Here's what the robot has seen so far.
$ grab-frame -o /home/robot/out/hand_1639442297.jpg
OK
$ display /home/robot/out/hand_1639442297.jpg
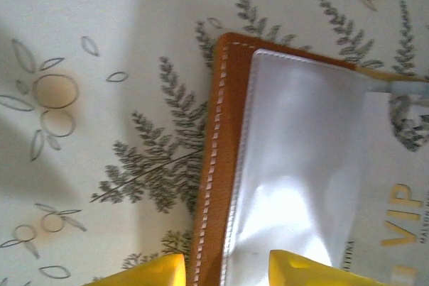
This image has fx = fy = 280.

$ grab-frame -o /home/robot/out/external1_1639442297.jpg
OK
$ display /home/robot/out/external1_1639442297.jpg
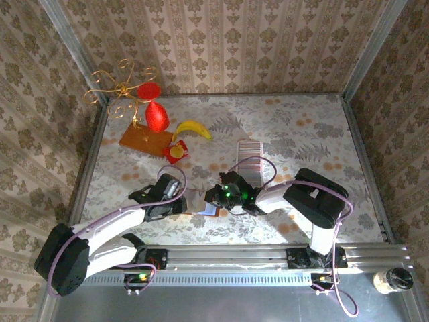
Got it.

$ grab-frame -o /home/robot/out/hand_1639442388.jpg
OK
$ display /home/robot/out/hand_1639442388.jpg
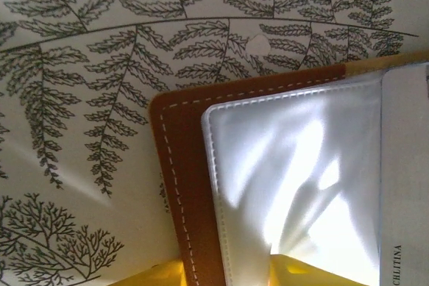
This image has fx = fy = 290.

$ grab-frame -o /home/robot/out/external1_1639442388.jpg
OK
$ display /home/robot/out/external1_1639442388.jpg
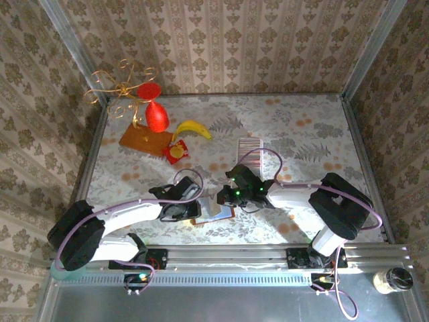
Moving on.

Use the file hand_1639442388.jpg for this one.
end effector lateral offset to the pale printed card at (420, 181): right by 6.5 cm
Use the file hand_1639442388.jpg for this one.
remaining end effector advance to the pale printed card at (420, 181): 1.5 cm
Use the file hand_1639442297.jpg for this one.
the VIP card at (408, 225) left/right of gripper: right
